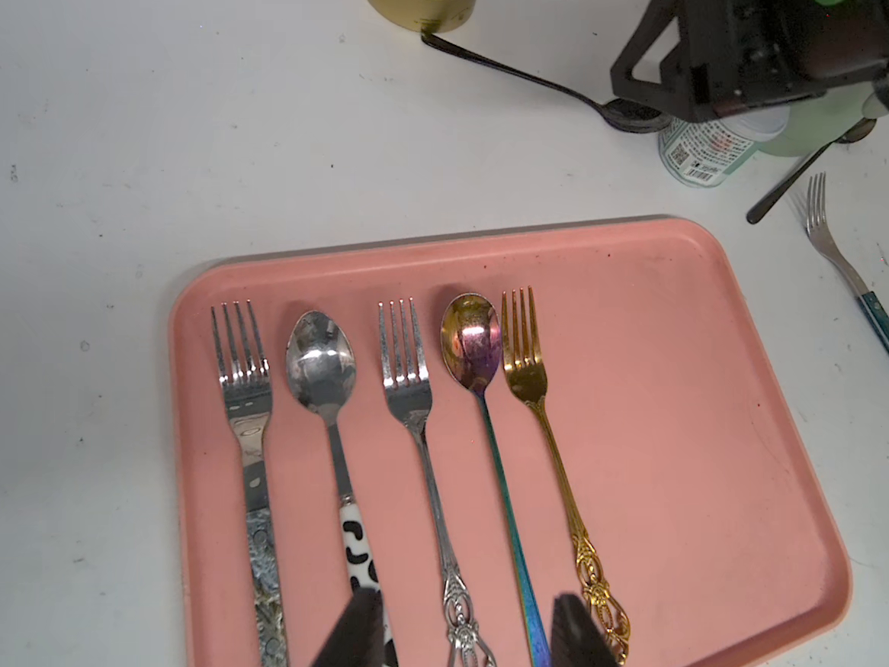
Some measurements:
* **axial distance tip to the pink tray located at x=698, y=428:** 21.7 cm
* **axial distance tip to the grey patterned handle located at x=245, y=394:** 17.1 cm
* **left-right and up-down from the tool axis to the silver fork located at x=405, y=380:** left: 3.9 cm, down: 8.0 cm
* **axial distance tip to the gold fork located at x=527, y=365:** 21.8 cm
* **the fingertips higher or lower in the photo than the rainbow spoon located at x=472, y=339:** lower
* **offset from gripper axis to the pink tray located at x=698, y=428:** right: 15.4 cm, down: 13.1 cm
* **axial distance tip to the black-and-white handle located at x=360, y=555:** 11.9 cm
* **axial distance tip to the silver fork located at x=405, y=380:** 19.6 cm
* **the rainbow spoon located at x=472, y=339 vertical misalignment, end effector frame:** down: 5.9 cm
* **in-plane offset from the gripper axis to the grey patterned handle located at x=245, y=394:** left: 12.4 cm, down: 7.3 cm
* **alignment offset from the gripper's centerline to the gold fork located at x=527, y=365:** right: 3.5 cm, down: 8.4 cm
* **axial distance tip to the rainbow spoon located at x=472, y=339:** 20.4 cm
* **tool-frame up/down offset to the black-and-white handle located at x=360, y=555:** down: 12.8 cm
